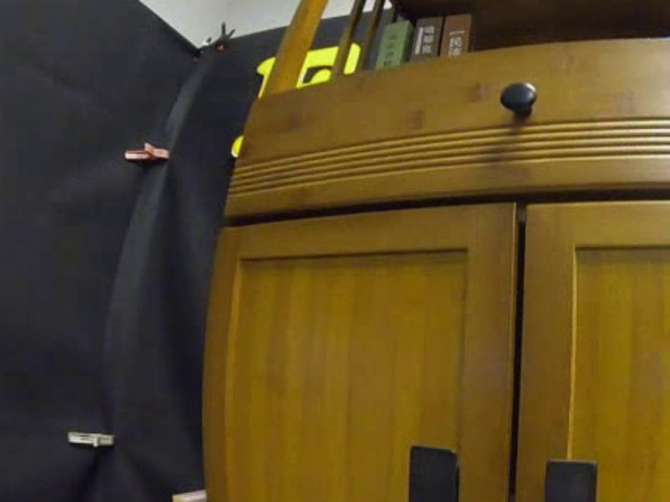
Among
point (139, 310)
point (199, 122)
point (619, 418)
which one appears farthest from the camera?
point (199, 122)

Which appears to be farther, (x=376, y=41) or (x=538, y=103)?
(x=376, y=41)

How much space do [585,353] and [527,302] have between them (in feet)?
0.170

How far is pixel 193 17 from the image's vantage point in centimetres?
174.2

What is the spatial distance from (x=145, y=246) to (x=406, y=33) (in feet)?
2.332

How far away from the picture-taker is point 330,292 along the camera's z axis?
0.375 metres

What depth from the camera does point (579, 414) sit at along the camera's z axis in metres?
0.254

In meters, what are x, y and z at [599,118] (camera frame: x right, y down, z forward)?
(0.174, -0.110, 0.300)

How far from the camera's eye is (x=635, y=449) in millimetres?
228

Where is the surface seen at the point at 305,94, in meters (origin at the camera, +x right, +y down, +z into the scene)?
(-0.037, -0.169, 0.462)

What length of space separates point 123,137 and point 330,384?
0.950 meters

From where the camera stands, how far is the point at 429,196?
1.145ft

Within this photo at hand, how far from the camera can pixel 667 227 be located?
0.251 metres

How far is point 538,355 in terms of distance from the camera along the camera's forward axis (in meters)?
0.278

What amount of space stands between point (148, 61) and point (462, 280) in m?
1.126

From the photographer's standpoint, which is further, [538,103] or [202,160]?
[202,160]

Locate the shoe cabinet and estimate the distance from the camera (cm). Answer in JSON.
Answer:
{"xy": [563, 414], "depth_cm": 25.8}

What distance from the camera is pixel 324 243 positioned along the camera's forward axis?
0.388m
